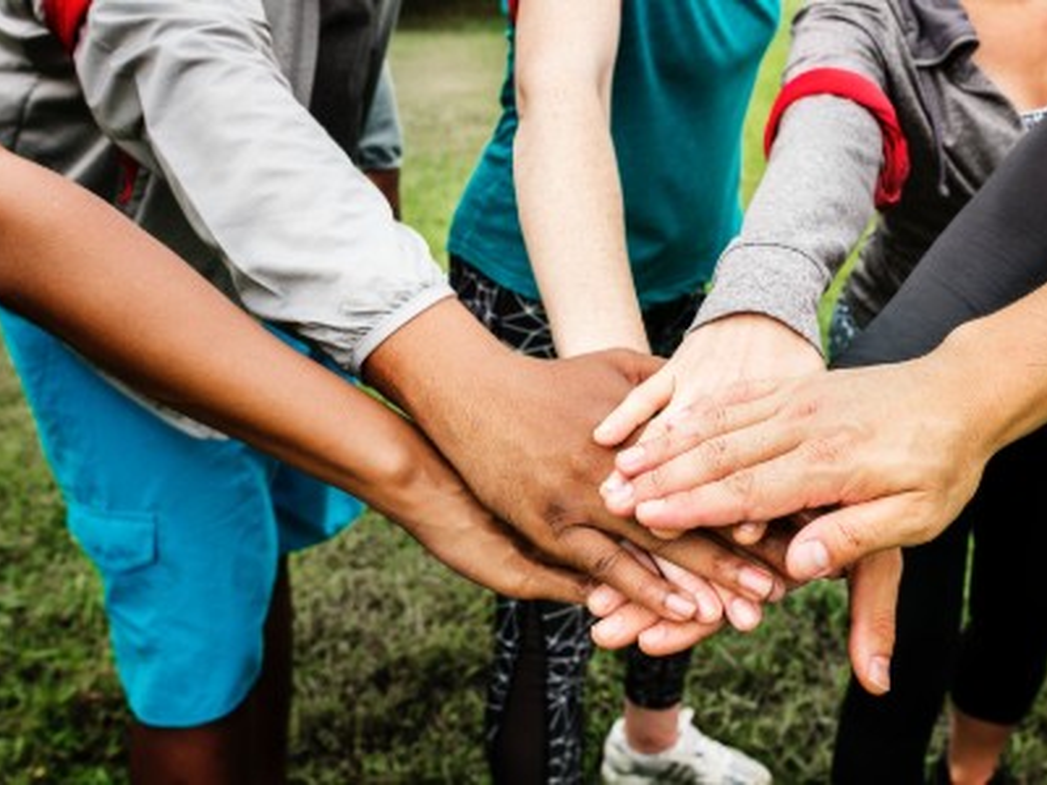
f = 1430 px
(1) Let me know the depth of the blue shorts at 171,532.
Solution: 1084 millimetres
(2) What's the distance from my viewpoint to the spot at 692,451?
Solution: 928 millimetres
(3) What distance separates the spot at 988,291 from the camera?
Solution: 946 millimetres
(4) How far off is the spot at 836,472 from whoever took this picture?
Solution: 888 millimetres
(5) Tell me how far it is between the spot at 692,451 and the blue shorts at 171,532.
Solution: 424 millimetres
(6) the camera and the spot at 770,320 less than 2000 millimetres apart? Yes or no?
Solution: yes
